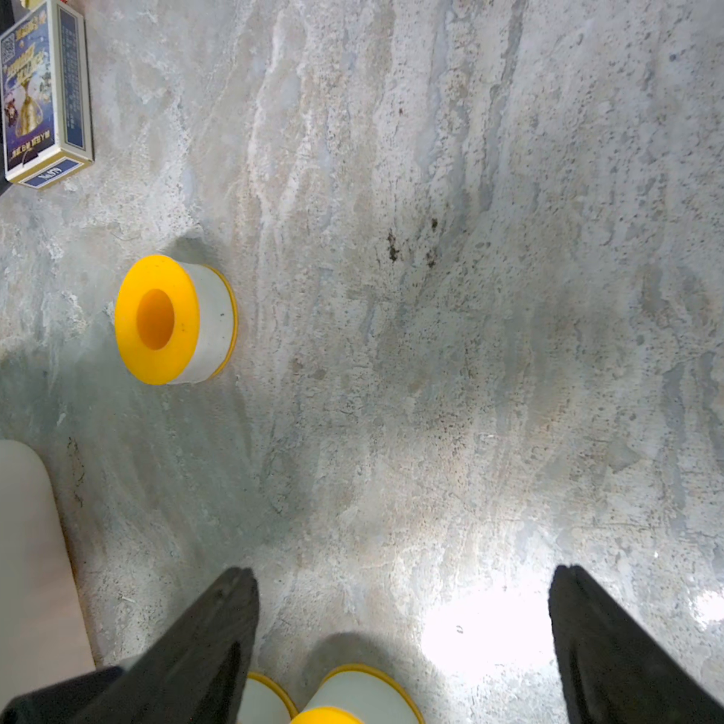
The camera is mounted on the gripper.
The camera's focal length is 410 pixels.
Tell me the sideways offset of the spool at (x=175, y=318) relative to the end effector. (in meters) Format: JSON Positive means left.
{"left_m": 0.100}
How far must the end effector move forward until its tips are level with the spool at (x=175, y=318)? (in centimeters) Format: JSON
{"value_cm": 10.7}
